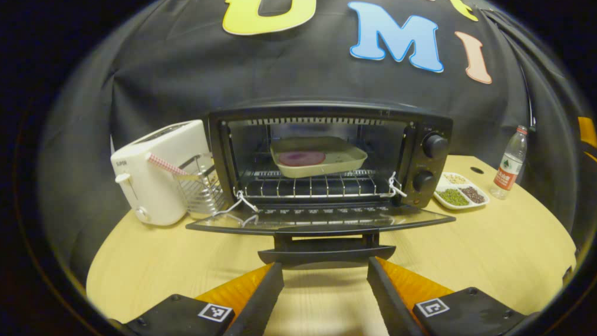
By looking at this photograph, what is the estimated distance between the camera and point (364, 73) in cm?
48.2

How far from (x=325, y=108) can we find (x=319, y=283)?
0.24 m

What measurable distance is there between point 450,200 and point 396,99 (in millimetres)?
391

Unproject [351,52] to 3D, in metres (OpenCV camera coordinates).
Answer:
(0.145, -0.400, 0.453)

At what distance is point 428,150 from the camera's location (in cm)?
21.9

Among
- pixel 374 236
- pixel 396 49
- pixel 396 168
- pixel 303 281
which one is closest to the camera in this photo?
pixel 374 236

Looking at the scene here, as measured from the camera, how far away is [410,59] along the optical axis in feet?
1.45

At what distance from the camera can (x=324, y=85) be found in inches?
19.94

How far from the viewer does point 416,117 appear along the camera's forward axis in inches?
8.11

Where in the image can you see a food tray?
(318, 156)

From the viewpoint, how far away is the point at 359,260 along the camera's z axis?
135mm

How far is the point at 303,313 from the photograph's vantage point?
5.79 inches

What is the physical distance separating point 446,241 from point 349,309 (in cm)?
20.2

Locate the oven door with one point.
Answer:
[318,219]

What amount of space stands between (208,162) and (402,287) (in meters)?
0.41

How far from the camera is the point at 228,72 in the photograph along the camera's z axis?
47.6 centimetres

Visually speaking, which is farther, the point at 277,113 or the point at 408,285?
the point at 277,113

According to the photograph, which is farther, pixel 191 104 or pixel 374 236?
pixel 191 104

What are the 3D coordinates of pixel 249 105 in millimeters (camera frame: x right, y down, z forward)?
(-63, -91, 223)
